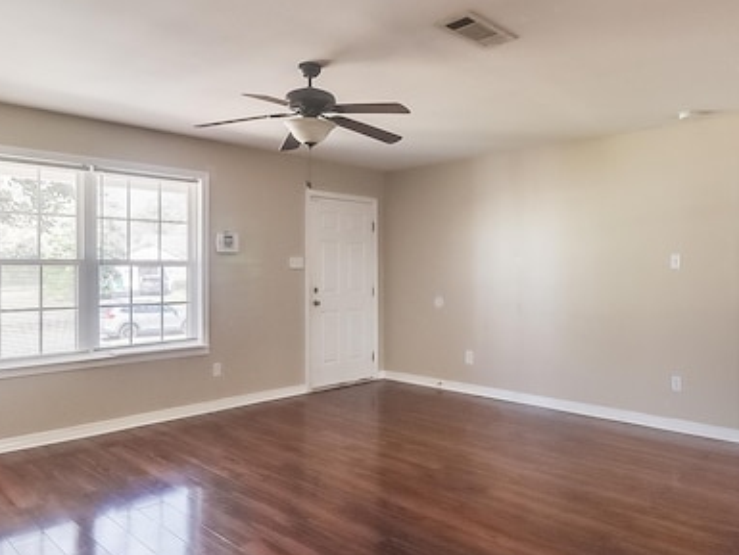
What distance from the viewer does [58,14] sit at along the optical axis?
2.67 meters

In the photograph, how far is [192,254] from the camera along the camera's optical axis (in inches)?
201

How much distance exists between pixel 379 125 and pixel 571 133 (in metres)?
1.66

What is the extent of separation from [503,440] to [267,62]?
3.06 m

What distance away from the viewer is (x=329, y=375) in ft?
20.0

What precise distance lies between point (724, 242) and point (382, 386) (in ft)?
11.8

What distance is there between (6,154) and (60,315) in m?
1.22

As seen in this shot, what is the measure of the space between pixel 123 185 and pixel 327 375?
2.76 metres

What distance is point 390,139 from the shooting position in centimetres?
338

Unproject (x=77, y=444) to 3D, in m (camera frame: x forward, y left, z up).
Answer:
(4.24, 2.14, -1.23)

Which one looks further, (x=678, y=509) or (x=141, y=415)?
(x=141, y=415)

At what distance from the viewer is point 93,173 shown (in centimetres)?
451

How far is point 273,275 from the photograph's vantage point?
5.64 meters

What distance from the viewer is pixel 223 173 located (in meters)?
5.26

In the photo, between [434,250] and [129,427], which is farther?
[434,250]

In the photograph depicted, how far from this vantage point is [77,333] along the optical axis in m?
4.49

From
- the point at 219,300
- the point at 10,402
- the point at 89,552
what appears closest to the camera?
the point at 89,552

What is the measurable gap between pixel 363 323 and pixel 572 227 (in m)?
2.63

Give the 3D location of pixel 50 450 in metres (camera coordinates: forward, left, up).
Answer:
(4.11, 2.26, -1.23)

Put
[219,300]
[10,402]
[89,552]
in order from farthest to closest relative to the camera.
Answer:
1. [219,300]
2. [10,402]
3. [89,552]

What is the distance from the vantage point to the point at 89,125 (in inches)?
177

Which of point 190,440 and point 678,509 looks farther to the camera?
point 190,440

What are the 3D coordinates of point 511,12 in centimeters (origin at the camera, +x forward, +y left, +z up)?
(250, -65, 119)
